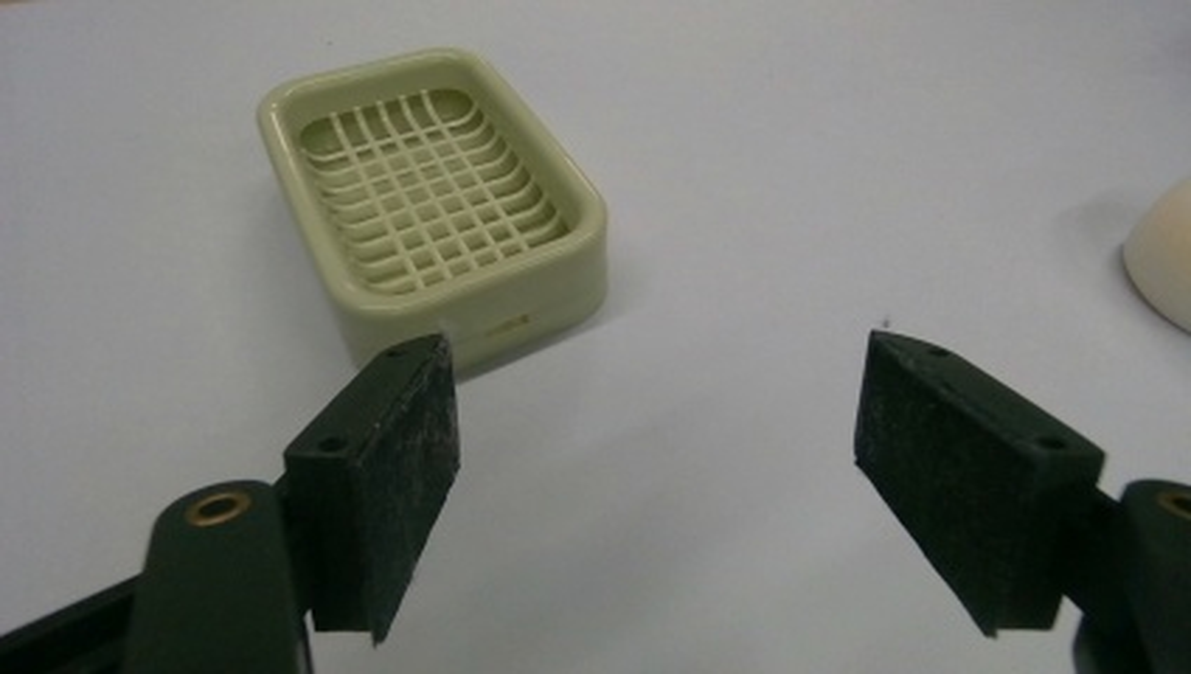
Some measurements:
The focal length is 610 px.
the soap dish real width	0.08 m
measured depth of the soap dish	0.20 m
